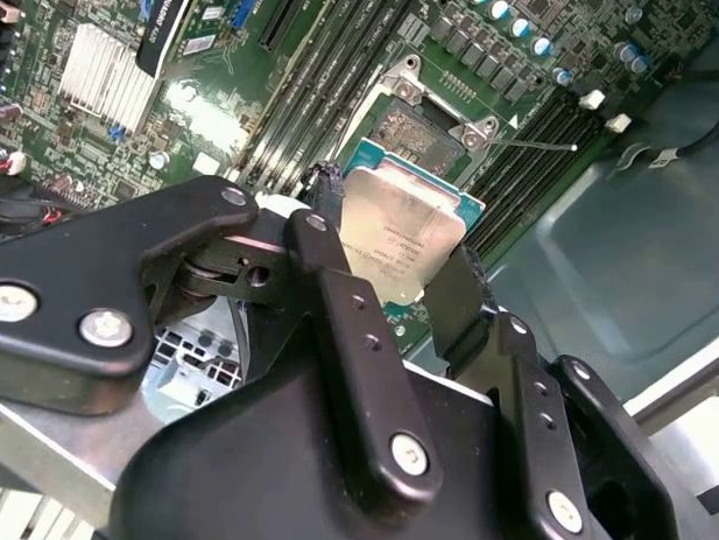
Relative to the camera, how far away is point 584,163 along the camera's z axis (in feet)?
0.882

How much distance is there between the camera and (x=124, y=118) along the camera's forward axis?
258mm

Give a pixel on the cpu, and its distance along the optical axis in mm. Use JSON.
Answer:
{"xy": [400, 229], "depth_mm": 151}

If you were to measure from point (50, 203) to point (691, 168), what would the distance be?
0.357m

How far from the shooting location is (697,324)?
16.1 centimetres

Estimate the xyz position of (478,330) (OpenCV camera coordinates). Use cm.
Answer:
(3.3, 1.7, 12.9)

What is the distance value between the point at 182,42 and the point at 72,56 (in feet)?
0.333

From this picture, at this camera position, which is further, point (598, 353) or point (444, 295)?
point (598, 353)

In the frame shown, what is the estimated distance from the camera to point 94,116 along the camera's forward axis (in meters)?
0.264

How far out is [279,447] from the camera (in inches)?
2.49

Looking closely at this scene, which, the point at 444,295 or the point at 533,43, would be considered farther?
the point at 533,43

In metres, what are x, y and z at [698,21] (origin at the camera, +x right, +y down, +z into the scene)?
(0.172, -0.126, 0.230)

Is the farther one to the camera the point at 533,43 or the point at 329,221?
the point at 533,43

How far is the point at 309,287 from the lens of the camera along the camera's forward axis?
3.65 inches

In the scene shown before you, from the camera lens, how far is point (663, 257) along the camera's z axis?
0.641ft

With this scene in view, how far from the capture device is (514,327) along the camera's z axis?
4.86 inches

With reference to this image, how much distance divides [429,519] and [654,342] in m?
0.152

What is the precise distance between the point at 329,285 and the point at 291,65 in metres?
0.195
